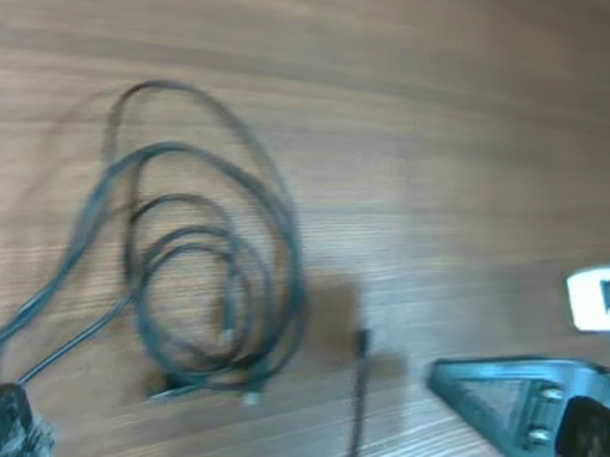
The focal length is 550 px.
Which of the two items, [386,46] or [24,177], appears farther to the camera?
[386,46]

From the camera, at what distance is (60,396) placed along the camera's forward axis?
297 millimetres

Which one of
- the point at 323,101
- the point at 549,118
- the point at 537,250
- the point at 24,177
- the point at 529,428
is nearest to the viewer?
the point at 529,428

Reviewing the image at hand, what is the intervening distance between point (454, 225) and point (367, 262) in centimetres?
10.4

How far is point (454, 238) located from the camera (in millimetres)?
478

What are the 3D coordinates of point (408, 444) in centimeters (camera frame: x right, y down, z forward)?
(7.9, 16.5, 42.2)

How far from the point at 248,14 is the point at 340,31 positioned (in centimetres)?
8.2

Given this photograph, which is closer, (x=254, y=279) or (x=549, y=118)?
(x=254, y=279)

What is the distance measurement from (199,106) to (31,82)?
0.101 meters

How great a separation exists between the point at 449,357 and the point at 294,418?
0.154 m

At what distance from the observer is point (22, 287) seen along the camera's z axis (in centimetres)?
29.4

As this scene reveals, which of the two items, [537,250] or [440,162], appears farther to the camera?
[537,250]

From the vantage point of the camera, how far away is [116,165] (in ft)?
1.080

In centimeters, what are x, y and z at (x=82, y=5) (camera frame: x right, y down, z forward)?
(-13.5, -13.5, 33.0)

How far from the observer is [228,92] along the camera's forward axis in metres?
0.376

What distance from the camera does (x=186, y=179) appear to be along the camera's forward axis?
1.156 feet

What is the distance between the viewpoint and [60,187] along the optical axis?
311 mm

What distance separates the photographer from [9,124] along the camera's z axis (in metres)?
0.301

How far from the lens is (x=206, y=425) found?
339 millimetres

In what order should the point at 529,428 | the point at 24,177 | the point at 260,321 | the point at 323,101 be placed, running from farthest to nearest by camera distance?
the point at 323,101 > the point at 260,321 > the point at 24,177 > the point at 529,428

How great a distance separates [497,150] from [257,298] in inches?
11.49

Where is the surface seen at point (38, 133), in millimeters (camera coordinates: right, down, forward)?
(-150, -54, 308)

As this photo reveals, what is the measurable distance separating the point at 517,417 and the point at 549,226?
12.53 inches
